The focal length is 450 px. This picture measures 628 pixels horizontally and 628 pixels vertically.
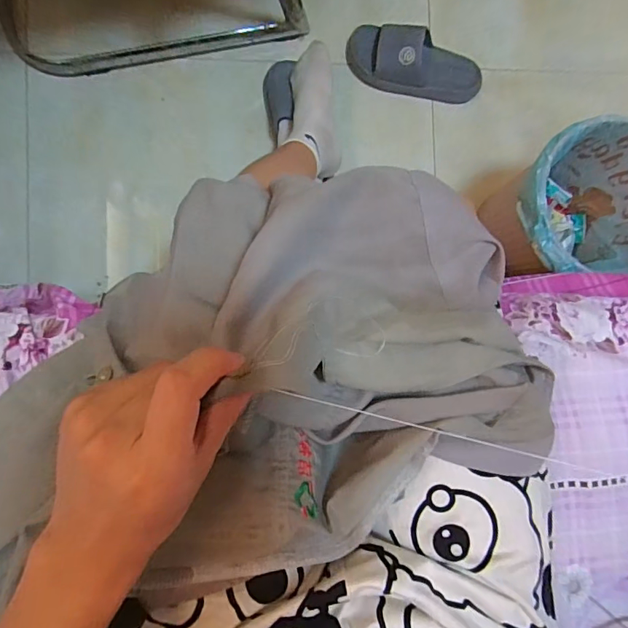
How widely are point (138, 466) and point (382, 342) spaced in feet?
0.64

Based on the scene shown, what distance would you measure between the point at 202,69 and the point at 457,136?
52.4 cm

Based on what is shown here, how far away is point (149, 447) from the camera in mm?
192

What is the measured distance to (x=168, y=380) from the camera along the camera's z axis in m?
0.19

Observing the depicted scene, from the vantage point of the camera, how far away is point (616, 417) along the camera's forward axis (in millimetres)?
480

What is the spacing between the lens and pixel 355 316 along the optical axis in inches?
12.75

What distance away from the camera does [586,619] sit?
462 millimetres

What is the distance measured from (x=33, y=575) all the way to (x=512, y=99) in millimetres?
1077

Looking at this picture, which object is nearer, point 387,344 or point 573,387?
point 387,344

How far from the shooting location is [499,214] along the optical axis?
2.841 ft

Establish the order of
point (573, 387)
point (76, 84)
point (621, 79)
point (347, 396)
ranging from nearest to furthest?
point (347, 396) < point (573, 387) < point (76, 84) < point (621, 79)

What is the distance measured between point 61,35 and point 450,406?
38.11 inches

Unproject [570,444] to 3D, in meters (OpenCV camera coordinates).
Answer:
(0.264, 0.134, 0.469)

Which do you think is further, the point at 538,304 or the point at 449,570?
the point at 538,304

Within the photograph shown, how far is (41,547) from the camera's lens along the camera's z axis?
23.4 centimetres

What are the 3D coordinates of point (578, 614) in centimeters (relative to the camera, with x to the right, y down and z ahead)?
(27.0, 30.7, 46.3)

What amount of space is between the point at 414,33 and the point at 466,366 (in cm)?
75.3

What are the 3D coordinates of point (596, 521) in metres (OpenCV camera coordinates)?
(0.294, 0.216, 0.472)

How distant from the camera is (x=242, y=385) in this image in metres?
0.25

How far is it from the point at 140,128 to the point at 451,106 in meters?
0.63

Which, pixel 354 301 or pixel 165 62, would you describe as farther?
pixel 165 62

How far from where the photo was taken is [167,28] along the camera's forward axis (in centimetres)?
86.4

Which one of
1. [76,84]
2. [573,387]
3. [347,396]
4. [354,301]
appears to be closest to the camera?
[354,301]
